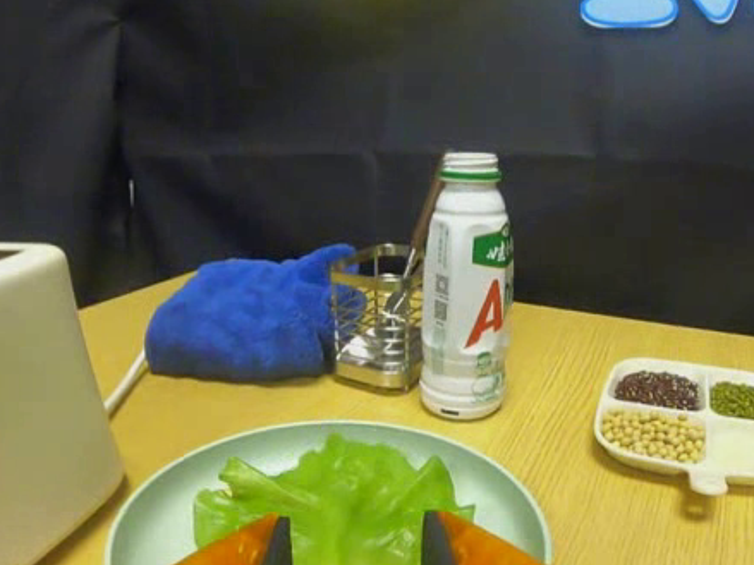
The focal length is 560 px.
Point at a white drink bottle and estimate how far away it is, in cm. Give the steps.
Position in the image: (466, 241)
Edges: (423, 283), (512, 287)
Span in pixels = sqrt((512 - 423)^2 + (287 - 283)^2) = 89 px
Actual span: about 6.0 cm
Depth = focal length * actual span / span in pixels = 560 * 6.0 / 89 = 37.8 cm
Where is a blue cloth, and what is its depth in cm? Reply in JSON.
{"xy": [246, 323], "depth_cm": 46.9}
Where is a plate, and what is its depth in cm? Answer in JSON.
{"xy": [153, 524], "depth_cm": 25.0}
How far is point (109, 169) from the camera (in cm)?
105.9
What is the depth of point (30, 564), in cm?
21.9
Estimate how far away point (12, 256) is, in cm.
23.4
